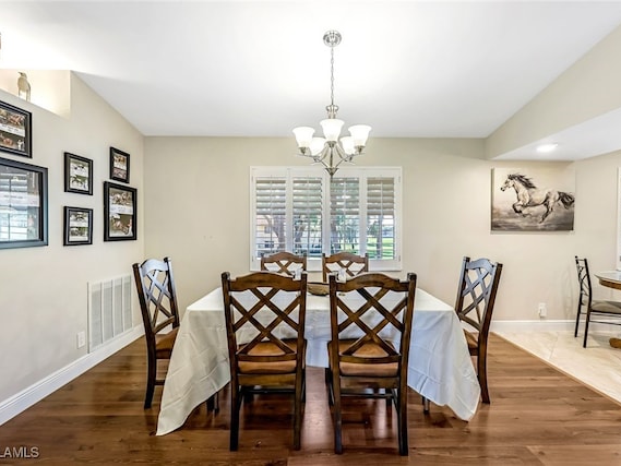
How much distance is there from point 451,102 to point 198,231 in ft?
10.5

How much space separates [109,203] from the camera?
136 inches

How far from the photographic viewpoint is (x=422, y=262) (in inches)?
164

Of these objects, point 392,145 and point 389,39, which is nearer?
point 389,39

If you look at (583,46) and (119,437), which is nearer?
(119,437)

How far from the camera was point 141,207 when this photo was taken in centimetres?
408

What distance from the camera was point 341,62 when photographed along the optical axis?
2798 mm

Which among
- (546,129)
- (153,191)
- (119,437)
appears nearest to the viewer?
(119,437)

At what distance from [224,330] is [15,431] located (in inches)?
57.5

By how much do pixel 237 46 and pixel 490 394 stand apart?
3.37m

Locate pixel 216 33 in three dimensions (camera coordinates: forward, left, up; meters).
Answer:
(2.53, 0.70, 1.50)

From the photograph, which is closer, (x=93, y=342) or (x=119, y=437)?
(x=119, y=437)

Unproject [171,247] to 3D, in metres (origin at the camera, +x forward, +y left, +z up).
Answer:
(4.14, 1.70, -0.17)

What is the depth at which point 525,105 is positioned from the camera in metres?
3.42

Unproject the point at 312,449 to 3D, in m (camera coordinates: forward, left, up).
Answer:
(1.97, -0.01, -1.27)

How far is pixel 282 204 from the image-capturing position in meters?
4.13

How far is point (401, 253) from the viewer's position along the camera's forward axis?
415 cm

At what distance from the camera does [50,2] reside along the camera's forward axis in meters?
2.28

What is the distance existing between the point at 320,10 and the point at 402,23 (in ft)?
1.97

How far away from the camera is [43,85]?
294 centimetres

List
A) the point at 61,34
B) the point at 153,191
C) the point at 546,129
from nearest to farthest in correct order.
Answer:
the point at 61,34 < the point at 546,129 < the point at 153,191

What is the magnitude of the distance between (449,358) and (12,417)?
2949 millimetres

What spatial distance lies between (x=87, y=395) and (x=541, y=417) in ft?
10.9
